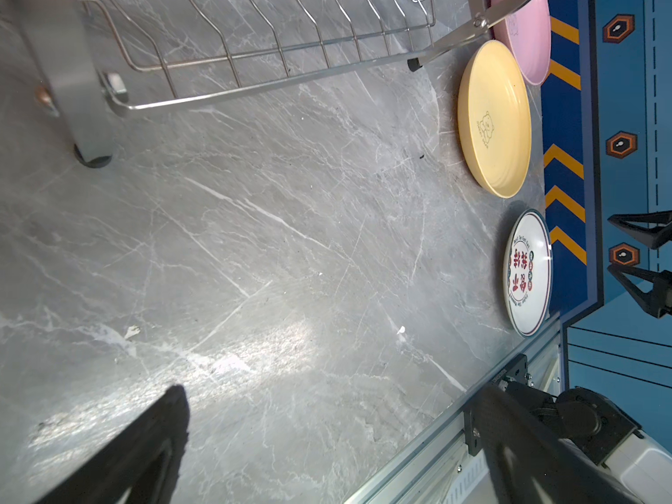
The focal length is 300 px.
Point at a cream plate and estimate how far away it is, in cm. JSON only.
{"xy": [528, 281], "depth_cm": 53.3}
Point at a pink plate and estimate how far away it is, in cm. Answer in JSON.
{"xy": [521, 31], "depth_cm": 51.7}
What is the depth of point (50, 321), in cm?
15.3
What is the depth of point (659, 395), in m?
0.559
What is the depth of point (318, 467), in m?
0.258
